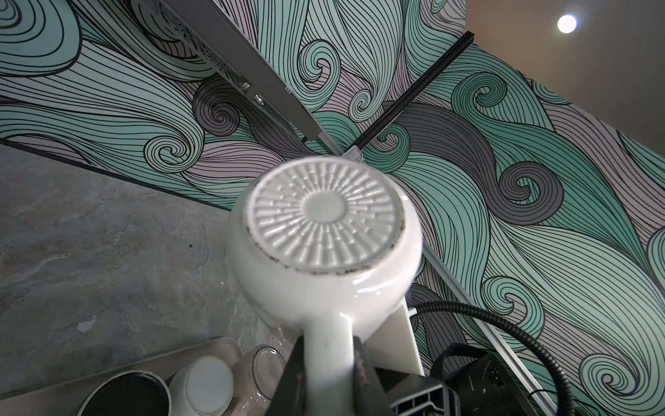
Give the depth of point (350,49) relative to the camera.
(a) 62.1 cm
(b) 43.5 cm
a

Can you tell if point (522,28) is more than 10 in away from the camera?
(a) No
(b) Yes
b

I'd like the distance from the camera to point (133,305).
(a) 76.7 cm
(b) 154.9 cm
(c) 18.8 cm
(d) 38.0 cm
d

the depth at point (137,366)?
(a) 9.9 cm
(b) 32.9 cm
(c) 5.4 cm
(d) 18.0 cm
b

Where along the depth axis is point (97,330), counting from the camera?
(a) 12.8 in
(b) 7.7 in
a

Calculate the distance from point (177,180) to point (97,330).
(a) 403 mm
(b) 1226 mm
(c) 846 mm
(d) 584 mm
a

